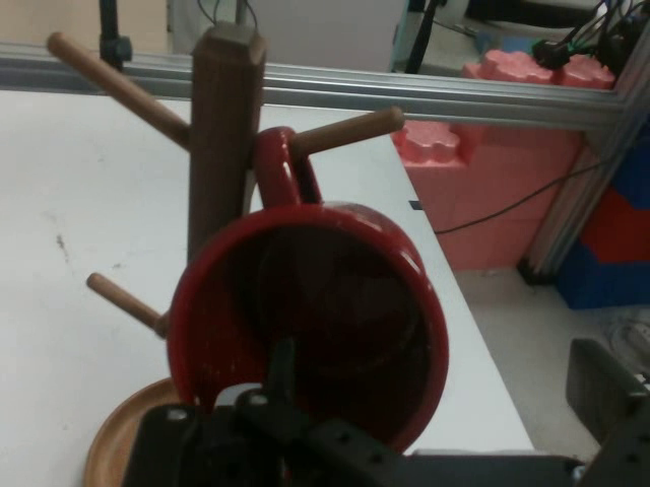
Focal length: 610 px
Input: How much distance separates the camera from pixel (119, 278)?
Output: around 54.7 centimeters
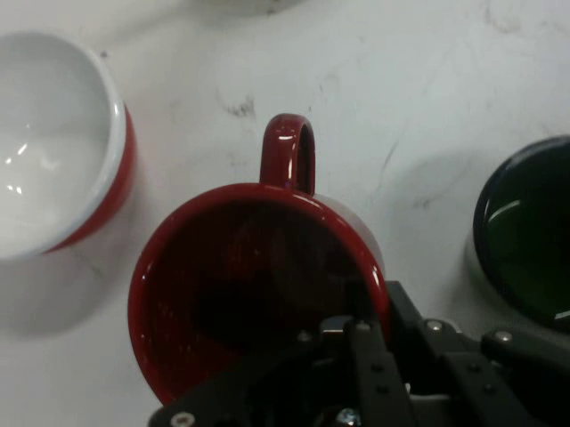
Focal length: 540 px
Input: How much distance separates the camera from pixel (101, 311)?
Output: around 35.4 centimeters
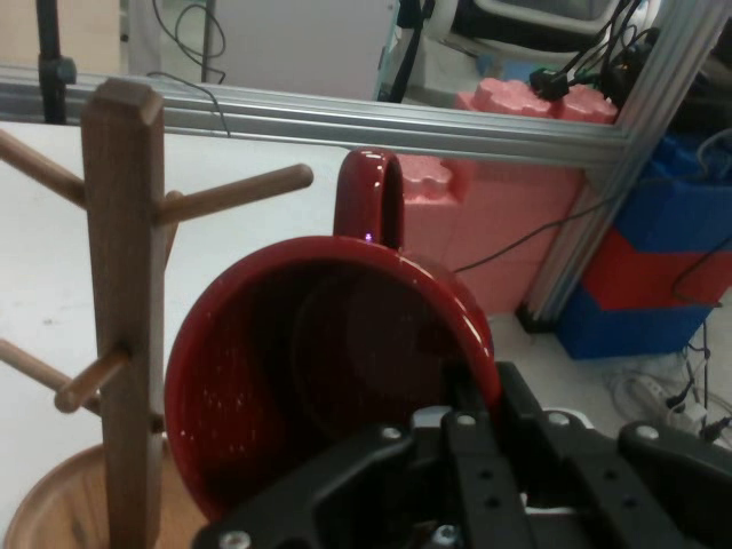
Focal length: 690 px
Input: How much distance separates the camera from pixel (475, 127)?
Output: around 109.2 centimeters
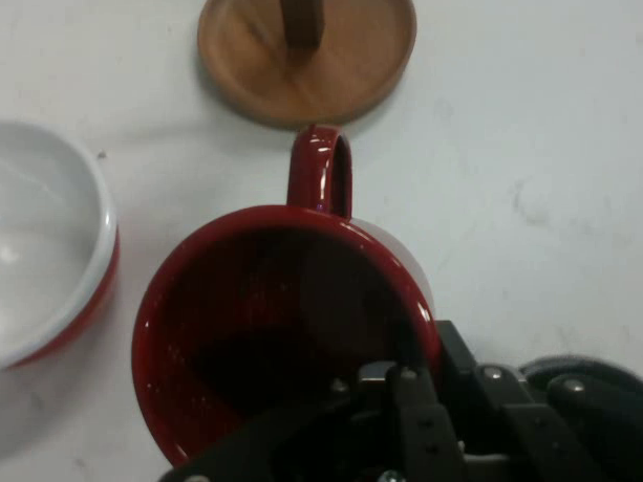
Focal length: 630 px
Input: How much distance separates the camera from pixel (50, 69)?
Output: around 45.1 centimeters
